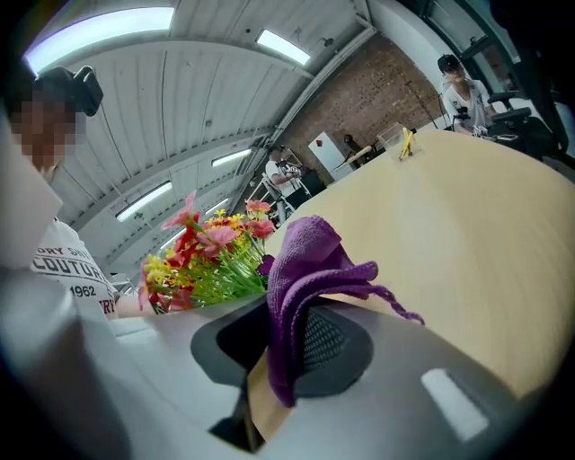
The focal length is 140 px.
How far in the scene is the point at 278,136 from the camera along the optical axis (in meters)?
3.948

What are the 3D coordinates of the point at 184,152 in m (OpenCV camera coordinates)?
(-2.024, -1.569, 2.212)

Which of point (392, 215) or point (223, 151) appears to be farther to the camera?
point (223, 151)

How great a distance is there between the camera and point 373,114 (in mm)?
2262

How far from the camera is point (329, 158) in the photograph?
2961 millimetres

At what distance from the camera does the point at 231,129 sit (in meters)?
2.726

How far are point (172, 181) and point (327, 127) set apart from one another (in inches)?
164.50

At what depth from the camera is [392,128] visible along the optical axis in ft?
1.132

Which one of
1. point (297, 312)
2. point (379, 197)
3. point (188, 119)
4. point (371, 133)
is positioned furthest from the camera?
point (371, 133)

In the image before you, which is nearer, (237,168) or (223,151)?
(223,151)

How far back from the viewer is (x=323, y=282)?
0.076 metres

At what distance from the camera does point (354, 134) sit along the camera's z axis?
279.7 centimetres

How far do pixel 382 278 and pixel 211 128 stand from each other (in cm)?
340.8

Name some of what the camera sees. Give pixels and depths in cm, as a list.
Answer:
- purple cloth [302, 260]: 8.0 cm

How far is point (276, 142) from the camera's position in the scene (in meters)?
4.184

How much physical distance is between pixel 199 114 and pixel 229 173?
10.428ft

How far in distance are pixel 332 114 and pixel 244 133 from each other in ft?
7.803

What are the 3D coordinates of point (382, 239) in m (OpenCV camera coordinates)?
(0.167, 0.018, 0.200)
